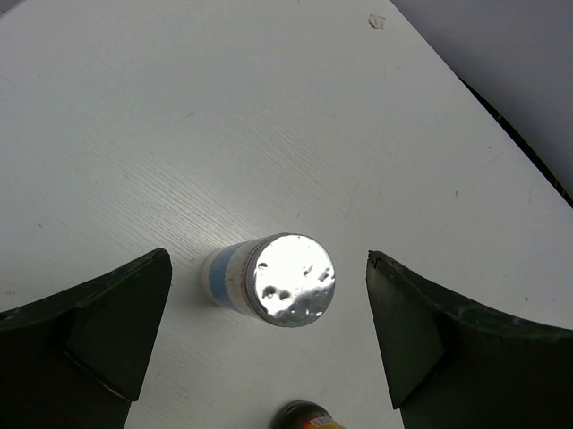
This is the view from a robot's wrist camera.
Between the shaker seen at (x=288, y=278) and the spot at pixel (x=136, y=219), the one closer to the camera is the shaker seen at (x=288, y=278).
Measured from the camera, the spot at pixel (x=172, y=142) is 13 in away.
From the viewpoint of this photo, the spot at pixel (x=359, y=368) is 15 in away.
Comparing how far the spot at pixel (x=468, y=31) and the spot at pixel (x=182, y=366) are from the camera, the farther is the spot at pixel (x=468, y=31).
